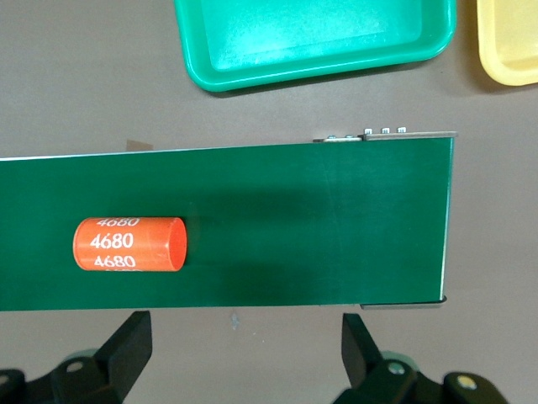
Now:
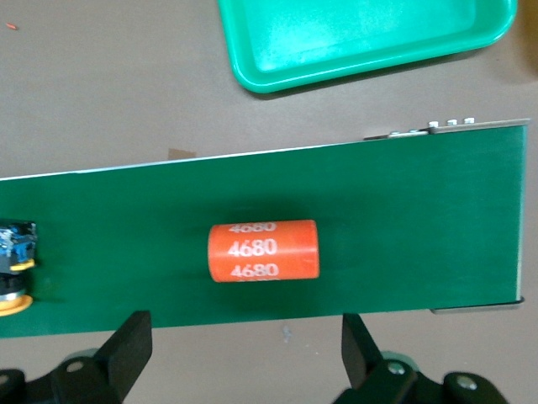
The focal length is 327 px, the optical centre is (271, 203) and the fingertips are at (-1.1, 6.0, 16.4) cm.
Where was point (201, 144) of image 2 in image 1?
[158, 137]
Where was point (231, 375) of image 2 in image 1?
[181, 359]
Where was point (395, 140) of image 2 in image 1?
[329, 144]
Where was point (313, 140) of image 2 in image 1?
[265, 139]
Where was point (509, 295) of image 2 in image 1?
[433, 295]
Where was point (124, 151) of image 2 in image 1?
[84, 140]
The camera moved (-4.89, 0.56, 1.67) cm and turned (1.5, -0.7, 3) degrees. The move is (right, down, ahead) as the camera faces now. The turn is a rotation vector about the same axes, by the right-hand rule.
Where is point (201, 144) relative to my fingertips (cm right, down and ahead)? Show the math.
In image 1: (158, 137)
Lens distortion: small
Without the rotation = (158, 137) rotated by (-1.5, 0.7, -3) degrees = (160, 152)
Disparity in x = 160 - 201 = -41 px
Pixels from centre = 160 - 271 = -111 px
Depth = (focal length * move right - pixels from centre * move ahead) / disparity = (327 * (-4.89) - (-111) * 1.67) / (-41) = (-1599.03 - (-185.37)) / (-41) = -1413.66 / (-41) = 34.5 cm
Right of the camera = (x - centre x) * depth / focal length = (201 - 271) * 34.5 / 327 = -7.4 cm
Down from the camera = (y - centre y) * depth / focal length = (144 - 203) * 34.5 / 327 = -6.2 cm
Offset = (right, down, depth) - fingertips = (-7.4, -6.2, 34.5) - (-1.1, 6.0, 16.4) = (-6.3, -12.2, 18.1) cm
Would the fingertips close on that exact spot? no
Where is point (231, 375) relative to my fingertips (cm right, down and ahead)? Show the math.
In image 1: (181, 359)
Lens distortion: small
Without the rotation = (181, 359) rotated by (-1.5, 0.7, -3) degrees = (193, 374)
Disparity in x = 193 - 231 = -38 px
Pixels from centre = 193 - 271 = -78 px
Depth = (focal length * move right - pixels from centre * move ahead) / disparity = (327 * (-4.89) - (-78) * 1.67) / (-38) = (-1599.03 - (-130.26)) / (-38) = -1468.77 / (-38) = 38.7 cm
Right of the camera: about -4.7 cm
Down from the camera: about 20.6 cm
Offset = (right, down, depth) - fingertips = (-4.7, 20.6, 38.7) - (-1.1, 6.0, 16.4) = (-3.6, 14.6, 22.3) cm
Would the fingertips close on that exact spot? no
